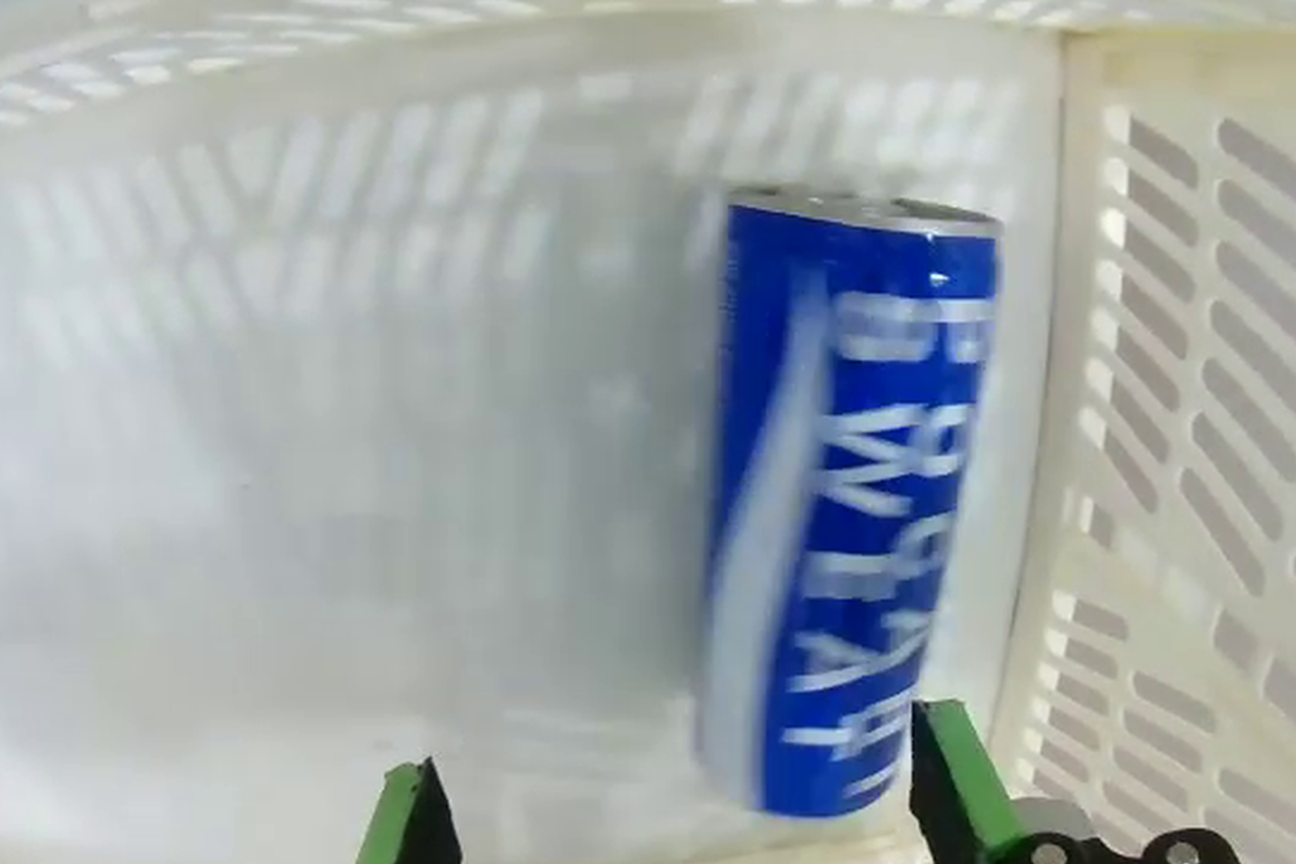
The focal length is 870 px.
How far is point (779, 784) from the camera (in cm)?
19.6
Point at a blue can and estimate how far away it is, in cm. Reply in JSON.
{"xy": [860, 304], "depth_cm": 14.9}
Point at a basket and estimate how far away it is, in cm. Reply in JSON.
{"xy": [304, 227], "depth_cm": 16.8}
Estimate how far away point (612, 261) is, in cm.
18.1
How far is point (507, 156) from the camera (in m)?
0.17
